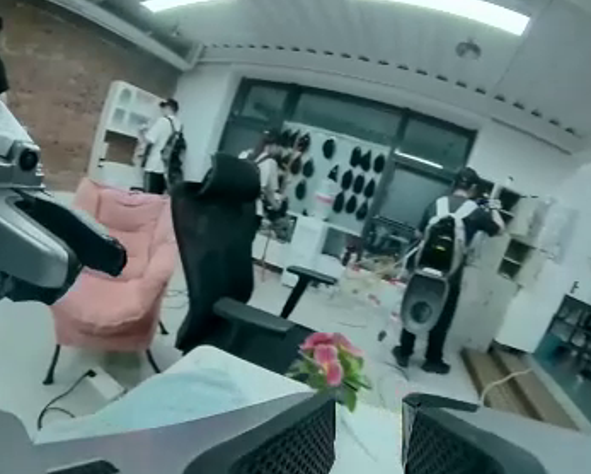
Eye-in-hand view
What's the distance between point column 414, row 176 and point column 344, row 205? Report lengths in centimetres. roughly 99 cm
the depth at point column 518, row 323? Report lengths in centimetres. roughly 185 cm
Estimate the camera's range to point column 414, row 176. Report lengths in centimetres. roughly 301 cm
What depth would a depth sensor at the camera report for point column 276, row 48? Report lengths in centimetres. roughly 328 cm
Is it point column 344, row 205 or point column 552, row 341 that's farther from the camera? point column 344, row 205
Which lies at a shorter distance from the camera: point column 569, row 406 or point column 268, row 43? point column 569, row 406
